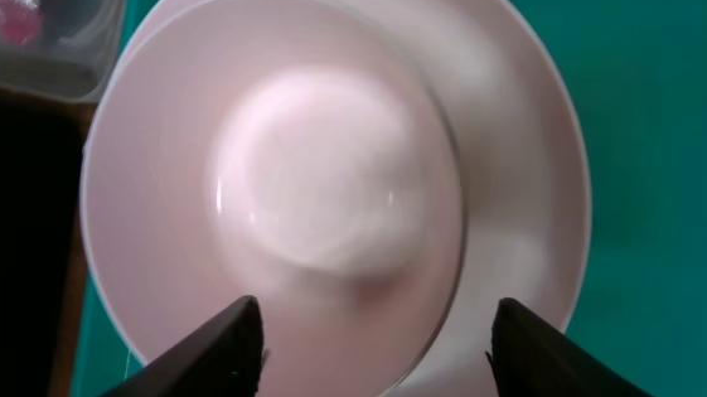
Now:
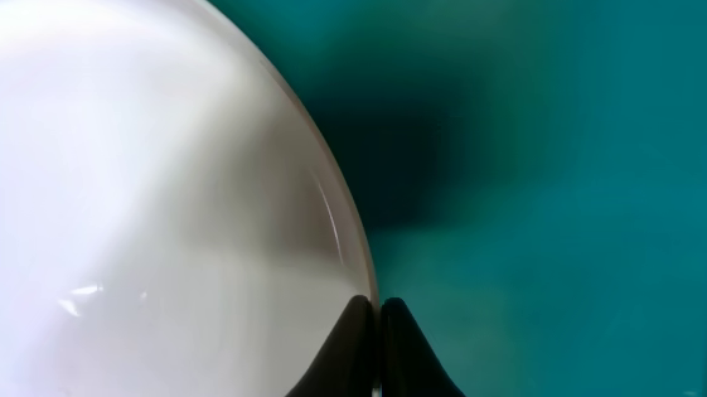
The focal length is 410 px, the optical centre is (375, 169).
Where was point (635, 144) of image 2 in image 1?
out of view
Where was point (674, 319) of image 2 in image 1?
out of view
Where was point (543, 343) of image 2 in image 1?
out of view
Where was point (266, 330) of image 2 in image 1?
[451, 368]
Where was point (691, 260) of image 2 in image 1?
out of view
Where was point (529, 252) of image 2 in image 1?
[706, 378]
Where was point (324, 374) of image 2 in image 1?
on the gripper
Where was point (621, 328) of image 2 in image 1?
out of view
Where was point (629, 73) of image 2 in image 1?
out of view
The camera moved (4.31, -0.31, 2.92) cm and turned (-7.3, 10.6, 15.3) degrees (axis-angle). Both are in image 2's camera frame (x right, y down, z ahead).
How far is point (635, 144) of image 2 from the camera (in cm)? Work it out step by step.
Match in image 1: out of view, so can't triangulate
Estimated depth ≈ 11.1 cm
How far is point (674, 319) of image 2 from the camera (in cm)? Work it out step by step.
Match in image 1: out of view, so can't triangulate
Estimated depth ≈ 12.0 cm
